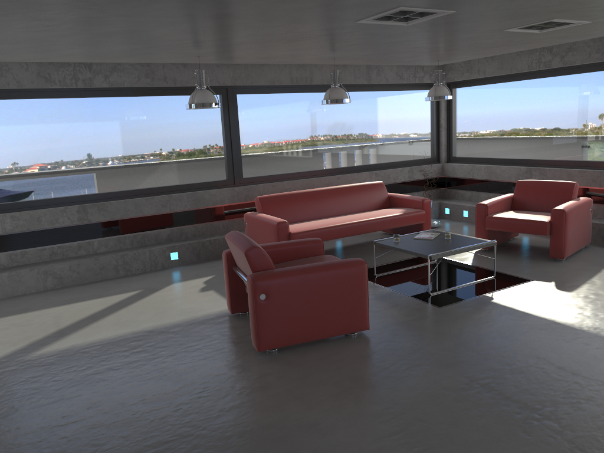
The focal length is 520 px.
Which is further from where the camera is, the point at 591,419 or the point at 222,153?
the point at 222,153

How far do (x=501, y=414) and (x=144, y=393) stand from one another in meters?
2.43

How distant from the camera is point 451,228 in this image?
8.74 meters

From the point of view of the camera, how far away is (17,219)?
6.51 m

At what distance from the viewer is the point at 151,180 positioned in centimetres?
742

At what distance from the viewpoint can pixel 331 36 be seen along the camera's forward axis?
16.4 ft

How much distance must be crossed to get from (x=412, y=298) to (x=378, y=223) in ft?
6.36

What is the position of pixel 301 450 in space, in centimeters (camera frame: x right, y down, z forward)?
(-1, 129, 300)

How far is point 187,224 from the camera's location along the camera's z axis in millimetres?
7618

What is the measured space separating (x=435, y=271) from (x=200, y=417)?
381 cm

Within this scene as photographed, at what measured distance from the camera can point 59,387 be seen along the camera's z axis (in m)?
3.93

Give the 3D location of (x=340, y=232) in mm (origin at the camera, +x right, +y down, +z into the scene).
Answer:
(503, 82, 6919)

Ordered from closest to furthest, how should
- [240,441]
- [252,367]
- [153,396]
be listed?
1. [240,441]
2. [153,396]
3. [252,367]

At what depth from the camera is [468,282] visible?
19.2ft

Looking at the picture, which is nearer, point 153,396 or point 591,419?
point 591,419

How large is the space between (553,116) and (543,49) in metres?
1.01

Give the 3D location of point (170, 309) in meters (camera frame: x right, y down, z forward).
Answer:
(-1.39, 0.88, 5.51)

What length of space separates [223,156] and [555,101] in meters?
5.14

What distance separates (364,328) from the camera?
455cm

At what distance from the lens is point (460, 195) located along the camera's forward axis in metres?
9.71

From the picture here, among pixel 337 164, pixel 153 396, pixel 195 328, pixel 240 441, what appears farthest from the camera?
pixel 337 164

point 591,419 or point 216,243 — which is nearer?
point 591,419

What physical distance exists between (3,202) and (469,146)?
7.56 m
